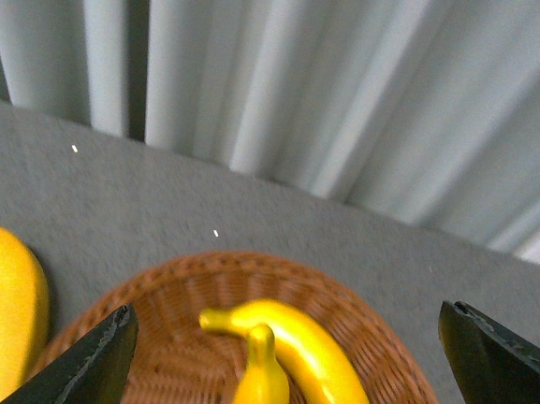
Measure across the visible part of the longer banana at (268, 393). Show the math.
Real span ≈ 3.0 cm
Endpoints: (239, 386), (288, 399)
Span in the image = √((288 - 239)² + (399 - 386)²) = 51 px
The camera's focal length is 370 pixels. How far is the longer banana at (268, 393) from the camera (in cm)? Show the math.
Distance = focal length · real span / span in the image = 370 · 3.0 / 51 = 21.8 cm
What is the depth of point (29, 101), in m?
0.464
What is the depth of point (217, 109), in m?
0.467
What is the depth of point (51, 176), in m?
0.397
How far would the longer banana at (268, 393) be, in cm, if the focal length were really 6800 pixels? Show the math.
Distance = focal length · real span / span in the image = 6800 · 3.0 / 51 = 400.0 cm
